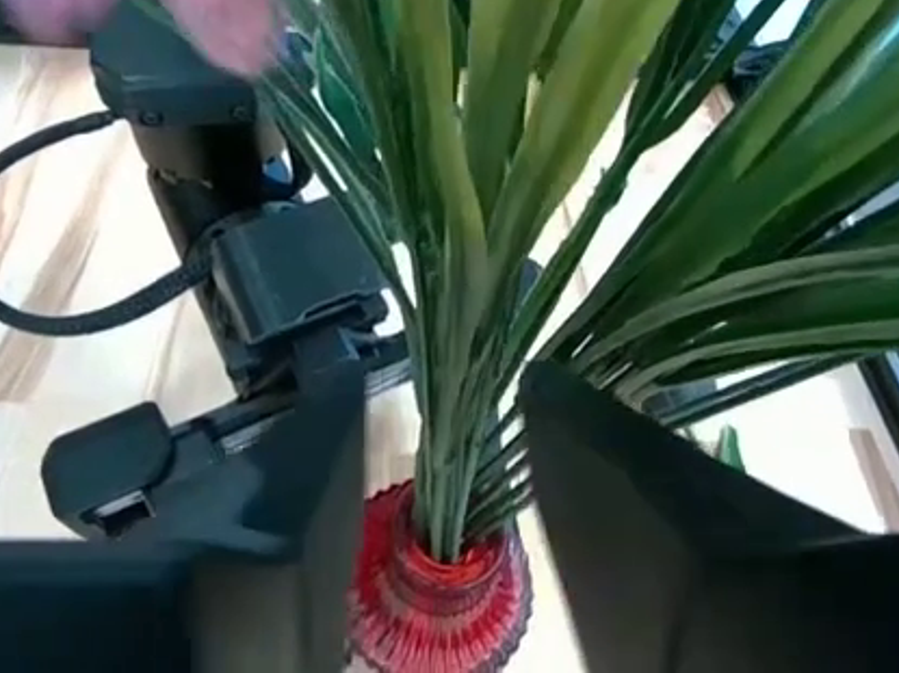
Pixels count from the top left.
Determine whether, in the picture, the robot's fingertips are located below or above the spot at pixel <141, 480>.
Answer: above
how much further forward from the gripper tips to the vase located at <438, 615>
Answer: about 4.3cm
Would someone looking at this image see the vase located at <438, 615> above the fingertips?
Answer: no
